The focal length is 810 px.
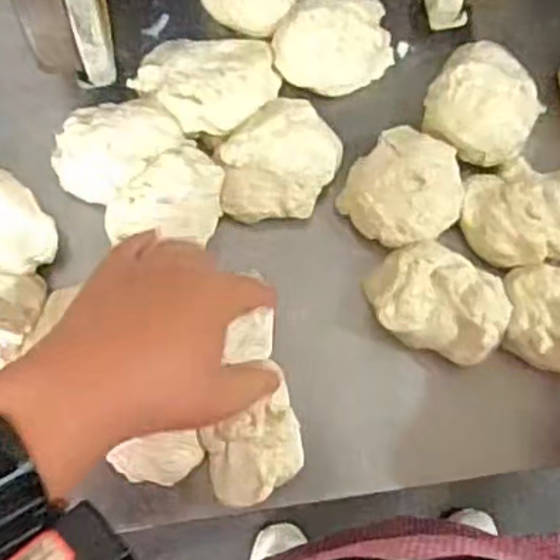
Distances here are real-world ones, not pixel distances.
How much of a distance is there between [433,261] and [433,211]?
32 mm

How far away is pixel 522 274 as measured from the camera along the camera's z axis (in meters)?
0.480

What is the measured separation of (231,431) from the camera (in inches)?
17.34

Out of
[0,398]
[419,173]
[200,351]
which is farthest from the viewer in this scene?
[419,173]

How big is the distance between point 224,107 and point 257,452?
0.210 meters

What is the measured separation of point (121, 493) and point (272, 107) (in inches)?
9.87

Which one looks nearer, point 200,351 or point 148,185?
point 200,351

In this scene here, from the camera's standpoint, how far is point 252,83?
0.504 meters

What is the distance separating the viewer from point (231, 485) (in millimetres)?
446

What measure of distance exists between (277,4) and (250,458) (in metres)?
0.277

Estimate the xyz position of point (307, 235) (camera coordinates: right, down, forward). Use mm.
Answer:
(17, -28, 518)

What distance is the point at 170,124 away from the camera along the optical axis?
0.496 meters

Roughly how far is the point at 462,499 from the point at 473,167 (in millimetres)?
877

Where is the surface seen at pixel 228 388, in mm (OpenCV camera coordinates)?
(-24, 52, 381)

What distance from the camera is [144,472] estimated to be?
1.480ft

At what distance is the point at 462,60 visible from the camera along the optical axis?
50.3 cm

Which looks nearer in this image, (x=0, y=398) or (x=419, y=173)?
(x=0, y=398)

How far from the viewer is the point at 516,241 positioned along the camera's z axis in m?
0.477

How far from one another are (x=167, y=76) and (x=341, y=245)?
5.93 inches

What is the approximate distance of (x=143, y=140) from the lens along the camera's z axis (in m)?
0.491

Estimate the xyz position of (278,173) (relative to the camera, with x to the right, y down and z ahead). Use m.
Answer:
(-0.001, -0.063, 0.488)

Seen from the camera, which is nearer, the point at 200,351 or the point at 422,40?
the point at 200,351

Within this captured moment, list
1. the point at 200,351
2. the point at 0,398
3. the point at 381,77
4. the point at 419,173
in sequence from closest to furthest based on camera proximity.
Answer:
1. the point at 0,398
2. the point at 200,351
3. the point at 419,173
4. the point at 381,77
